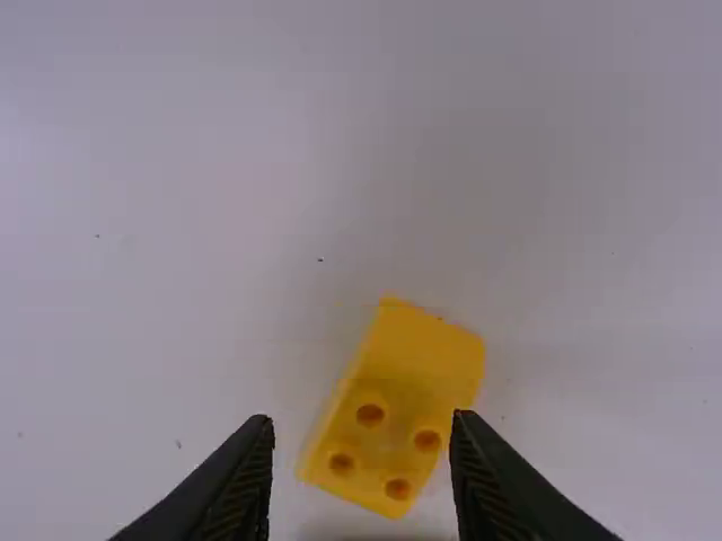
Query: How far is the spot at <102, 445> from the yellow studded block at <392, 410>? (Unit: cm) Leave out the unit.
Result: 10
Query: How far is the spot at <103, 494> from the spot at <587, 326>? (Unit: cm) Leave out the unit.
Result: 16
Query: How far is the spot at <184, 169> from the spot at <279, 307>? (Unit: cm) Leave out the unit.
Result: 4
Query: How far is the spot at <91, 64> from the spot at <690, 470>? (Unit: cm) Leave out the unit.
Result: 20
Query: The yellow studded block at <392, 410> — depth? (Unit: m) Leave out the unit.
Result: 0.11
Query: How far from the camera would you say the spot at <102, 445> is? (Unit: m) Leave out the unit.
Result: 0.14
